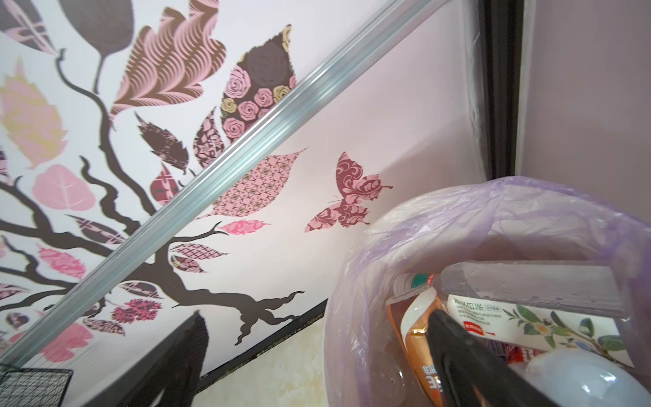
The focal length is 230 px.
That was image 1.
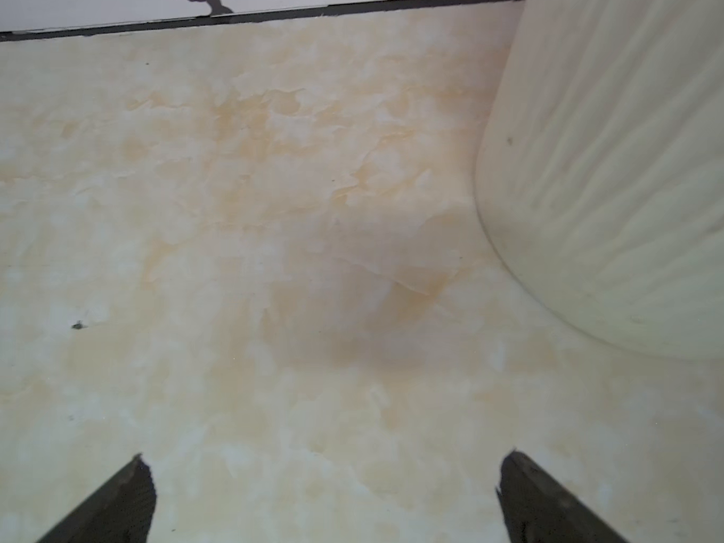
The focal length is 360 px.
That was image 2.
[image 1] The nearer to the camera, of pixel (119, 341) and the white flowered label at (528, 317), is the white flowered label at (528, 317).
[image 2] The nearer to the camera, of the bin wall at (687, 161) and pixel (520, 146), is the bin wall at (687, 161).
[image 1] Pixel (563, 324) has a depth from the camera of 17.1cm.
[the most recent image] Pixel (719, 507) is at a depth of 21.2cm.
